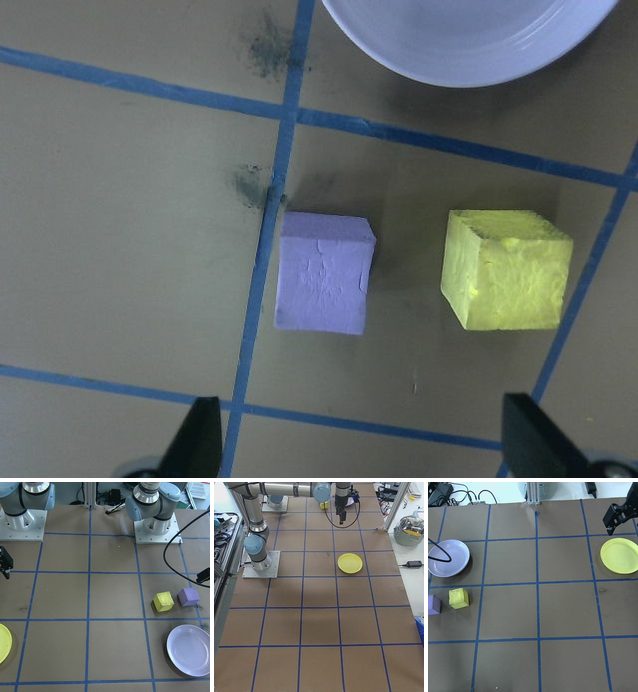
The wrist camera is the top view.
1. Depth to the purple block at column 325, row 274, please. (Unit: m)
approximately 0.277 m
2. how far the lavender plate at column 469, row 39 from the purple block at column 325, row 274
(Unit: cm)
approximately 17.1 cm
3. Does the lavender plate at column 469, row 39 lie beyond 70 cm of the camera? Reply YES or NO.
NO
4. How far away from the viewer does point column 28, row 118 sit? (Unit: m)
approximately 0.300 m
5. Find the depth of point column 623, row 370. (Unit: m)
approximately 0.373 m
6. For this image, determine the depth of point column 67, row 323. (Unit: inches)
approximately 13.7 in
